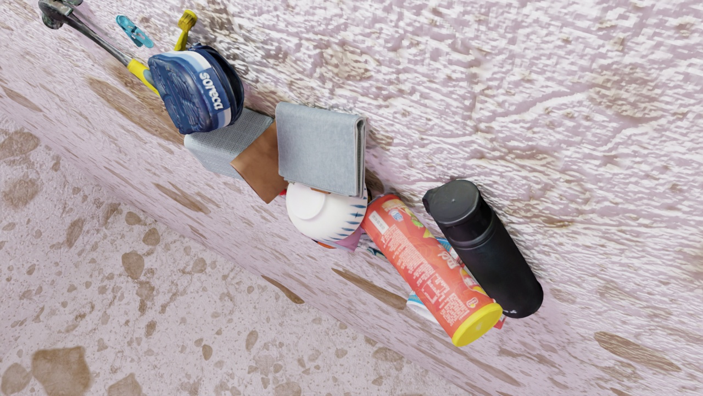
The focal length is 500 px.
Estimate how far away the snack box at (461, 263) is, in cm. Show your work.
Opposite edges: (451, 246), (500, 329)
True span across the view: about 14.1 cm
Span in pixels = sqrt((500 - 451)^2 + (329 - 246)^2) = 96 px
Distance from the camera = focal length * true span / span in pixels = 500 * 14.1 / 96 = 73.4 cm
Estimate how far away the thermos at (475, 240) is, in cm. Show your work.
Opposite edges: (441, 185), (533, 313)
True span across the view: about 20.0 cm
Span in pixels = sqrt((533 - 441)^2 + (313 - 185)^2) = 158 px
Distance from the camera = focal length * true span / span in pixels = 500 * 20.0 / 158 = 63.3 cm
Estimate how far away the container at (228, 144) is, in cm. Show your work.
Opposite edges: (246, 108), (213, 172)
True span across the view: about 10.5 cm
Span in pixels = sqrt((246 - 213)^2 + (172 - 108)^2) = 72 px
Distance from the camera = focal length * true span / span in pixels = 500 * 10.5 / 72 = 72.9 cm
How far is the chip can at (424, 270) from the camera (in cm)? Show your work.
Opposite edges: (367, 208), (485, 333)
True span across the view: about 22.2 cm
Span in pixels = sqrt((485 - 367)^2 + (333 - 208)^2) = 172 px
Distance from the camera = focal length * true span / span in pixels = 500 * 22.2 / 172 = 64.5 cm
